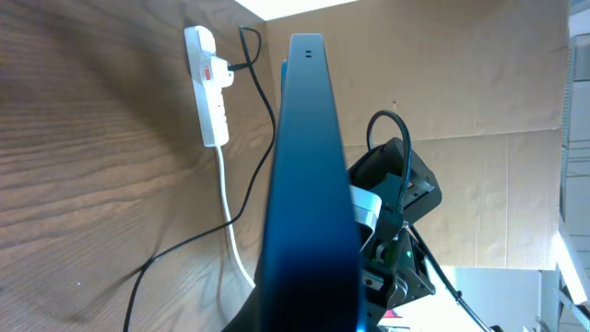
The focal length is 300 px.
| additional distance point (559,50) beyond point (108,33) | 41 centimetres. |
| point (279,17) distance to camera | 92 centimetres. |
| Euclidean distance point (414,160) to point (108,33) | 37 centimetres. |
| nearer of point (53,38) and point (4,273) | Point (4,273). |
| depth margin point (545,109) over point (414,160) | 54 centimetres. |
